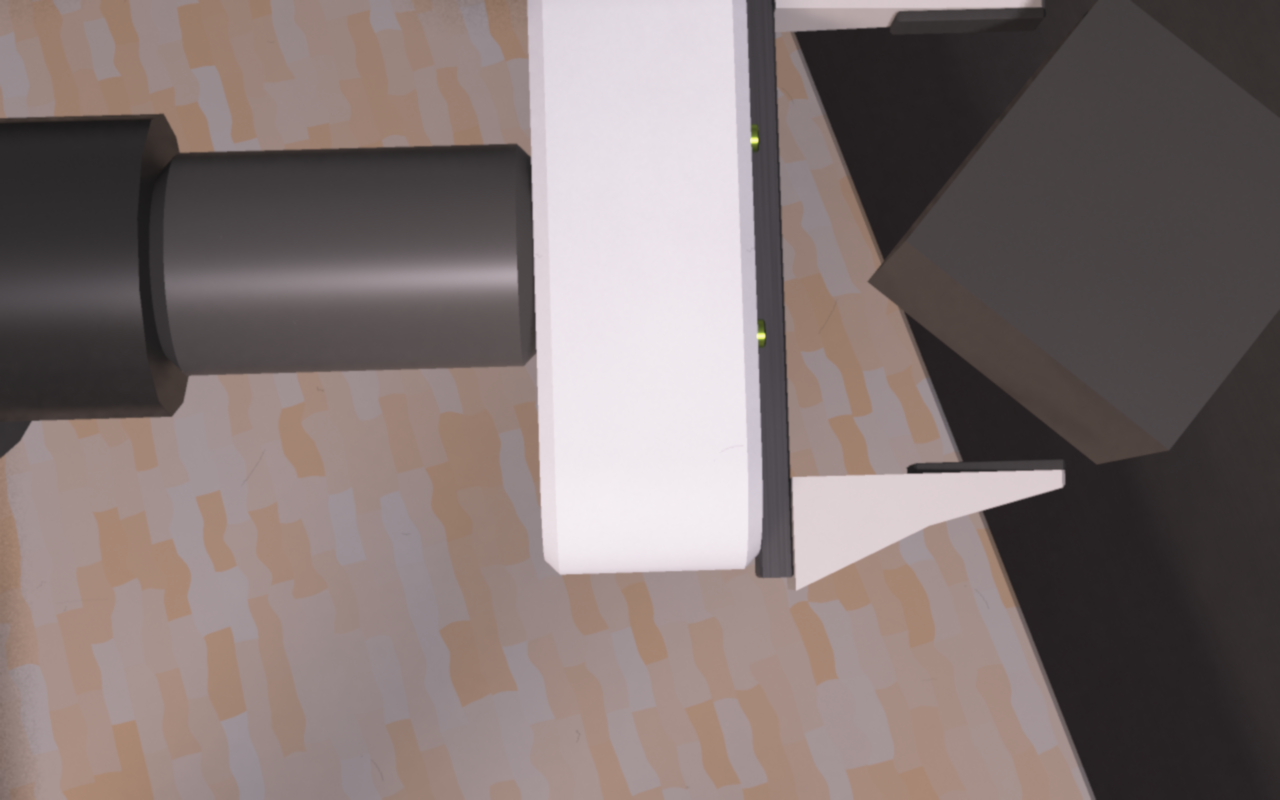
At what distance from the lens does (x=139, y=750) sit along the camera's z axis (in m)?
0.750

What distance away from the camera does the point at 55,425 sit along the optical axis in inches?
31.49

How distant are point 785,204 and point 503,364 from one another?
445 mm

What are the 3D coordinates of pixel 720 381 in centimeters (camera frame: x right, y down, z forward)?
(1.4, -0.3, 38.7)

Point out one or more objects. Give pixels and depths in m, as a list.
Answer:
- block (1106,238): 0.385 m

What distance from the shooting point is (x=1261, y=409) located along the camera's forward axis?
74.4 cm

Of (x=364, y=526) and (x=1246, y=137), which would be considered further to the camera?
(x=364, y=526)

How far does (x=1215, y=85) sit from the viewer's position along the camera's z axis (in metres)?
0.387

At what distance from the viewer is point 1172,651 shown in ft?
2.921

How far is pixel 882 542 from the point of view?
0.401 m

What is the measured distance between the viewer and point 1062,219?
38.5cm

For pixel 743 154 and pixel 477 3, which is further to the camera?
pixel 477 3

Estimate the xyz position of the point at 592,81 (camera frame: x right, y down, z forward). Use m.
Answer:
(-0.008, -0.054, 0.391)

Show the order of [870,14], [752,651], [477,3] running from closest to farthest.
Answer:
1. [870,14]
2. [752,651]
3. [477,3]

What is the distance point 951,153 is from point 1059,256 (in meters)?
0.629

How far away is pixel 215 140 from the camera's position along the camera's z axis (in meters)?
0.851

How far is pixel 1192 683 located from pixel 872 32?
0.361 metres

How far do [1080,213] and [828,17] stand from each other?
62mm
